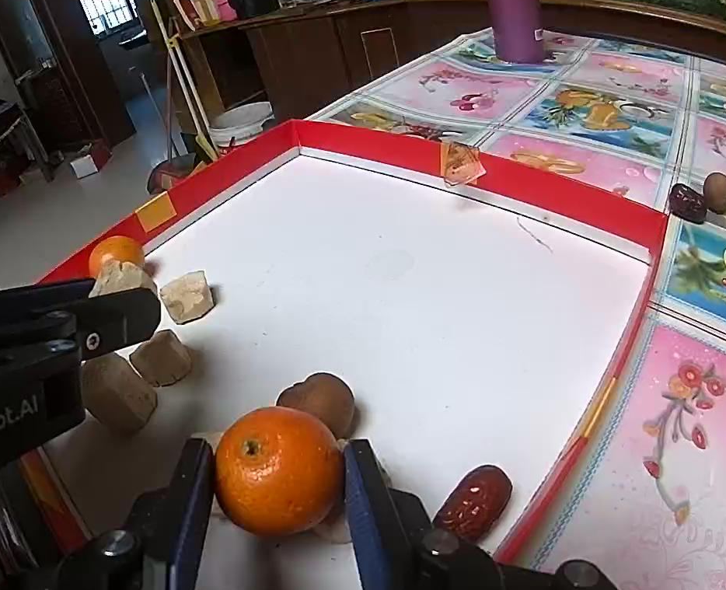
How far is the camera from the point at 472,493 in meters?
0.125

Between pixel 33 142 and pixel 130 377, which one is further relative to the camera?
pixel 33 142

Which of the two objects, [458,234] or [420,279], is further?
[458,234]

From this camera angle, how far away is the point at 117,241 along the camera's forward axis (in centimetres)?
24.1

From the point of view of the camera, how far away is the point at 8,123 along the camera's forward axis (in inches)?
104.26

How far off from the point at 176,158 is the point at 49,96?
2.058 m

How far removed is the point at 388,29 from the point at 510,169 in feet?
4.441

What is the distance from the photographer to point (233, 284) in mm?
236

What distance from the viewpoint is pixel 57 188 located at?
9.139 feet

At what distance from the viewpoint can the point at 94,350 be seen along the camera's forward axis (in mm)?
121

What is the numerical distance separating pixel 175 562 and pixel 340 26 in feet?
5.082

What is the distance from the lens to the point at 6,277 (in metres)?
1.927

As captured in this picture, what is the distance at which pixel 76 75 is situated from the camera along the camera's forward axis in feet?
9.141

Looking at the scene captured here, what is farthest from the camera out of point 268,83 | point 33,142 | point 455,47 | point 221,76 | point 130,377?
point 33,142

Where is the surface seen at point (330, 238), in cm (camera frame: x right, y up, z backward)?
(-1.7, 3.0, -25.4)

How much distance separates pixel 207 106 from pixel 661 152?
6.849 ft

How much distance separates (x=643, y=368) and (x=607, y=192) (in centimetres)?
8.9

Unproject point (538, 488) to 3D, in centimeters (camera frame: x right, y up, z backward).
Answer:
(5.8, -5.9, -13.7)

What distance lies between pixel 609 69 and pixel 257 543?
562 millimetres

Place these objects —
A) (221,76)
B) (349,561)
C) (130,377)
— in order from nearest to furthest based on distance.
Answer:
1. (349,561)
2. (130,377)
3. (221,76)

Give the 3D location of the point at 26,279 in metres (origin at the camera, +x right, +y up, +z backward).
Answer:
(-1.586, 0.101, -1.870)

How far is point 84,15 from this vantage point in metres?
2.669
